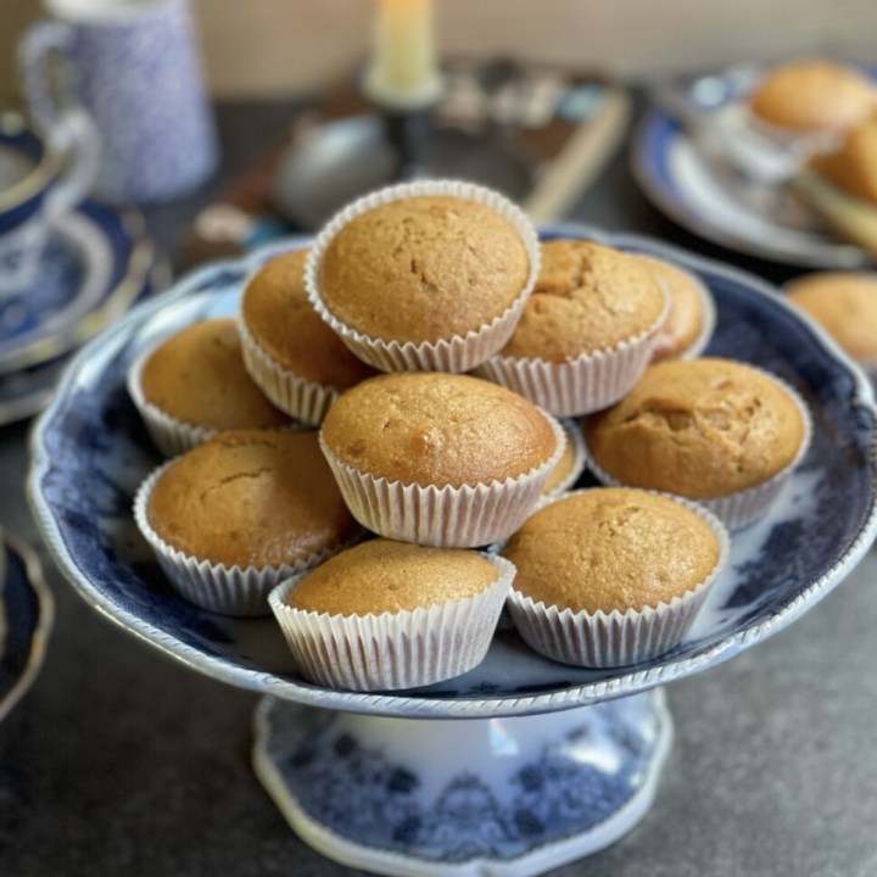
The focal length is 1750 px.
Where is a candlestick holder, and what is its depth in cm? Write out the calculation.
Location: (394, 157)
Opposite edges: (277, 172), (532, 155)
Size in the image = √((532 - 277)² + (172 - 155)²) = 256 px
True size ≈ 12.9 cm
Depth = focal length × true size / size in the image = 1750 × 12.9 / 256 = 88.2 cm
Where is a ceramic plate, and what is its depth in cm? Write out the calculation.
Location: (719, 193)
Opposite edges: (643, 117), (860, 266)
Size in the image = √((860 - 643)² + (266 - 117)²) = 263 px
True size ≈ 12.8 cm
Depth = focal length × true size / size in the image = 1750 × 12.8 / 263 = 85.2 cm
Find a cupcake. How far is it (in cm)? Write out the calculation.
Location: (440, 457)
Opposite edges: (320, 442), (552, 467)
Size in the image = √((552 - 320)² + (467 - 442)²) = 233 px
True size ≈ 6.7 cm
Depth = focal length × true size / size in the image = 1750 × 6.7 / 233 = 50.3 cm
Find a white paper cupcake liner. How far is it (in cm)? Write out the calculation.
Location: (394, 640)
Opposite edges: (291, 649), (493, 627)
Size in the image = √((493 - 291)² + (649 - 627)²) = 203 px
True size ≈ 5.7 cm
Depth = focal length × true size / size in the image = 1750 × 5.7 / 203 = 49.1 cm
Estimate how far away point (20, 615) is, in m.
0.578
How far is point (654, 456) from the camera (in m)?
0.545
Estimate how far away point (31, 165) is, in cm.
75.0
